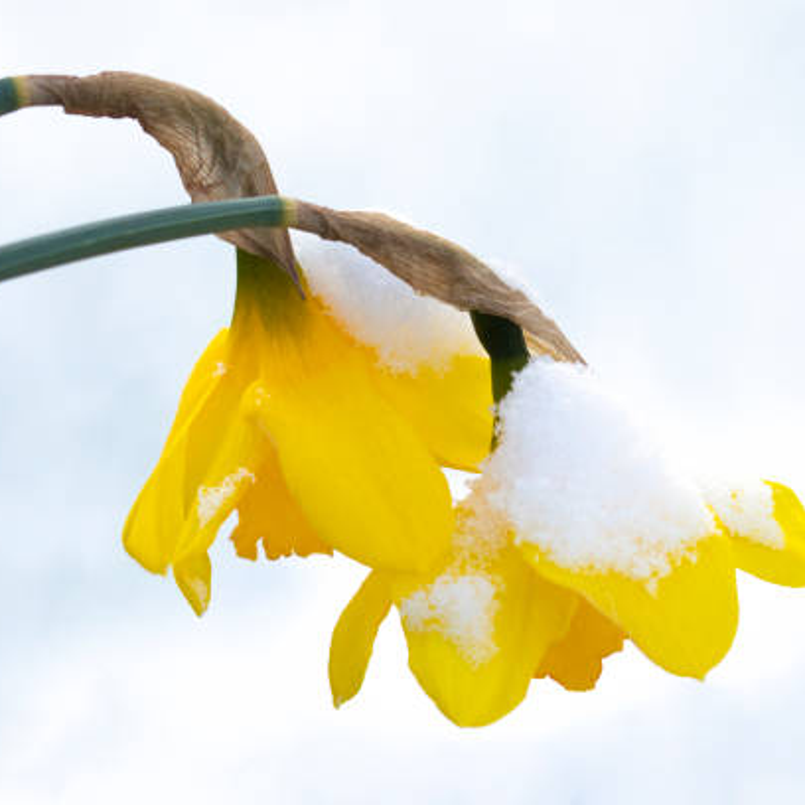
(1) What distance is the daffodil flower at pixel 575,559 from the camera at?
Solution: about 24.6 cm
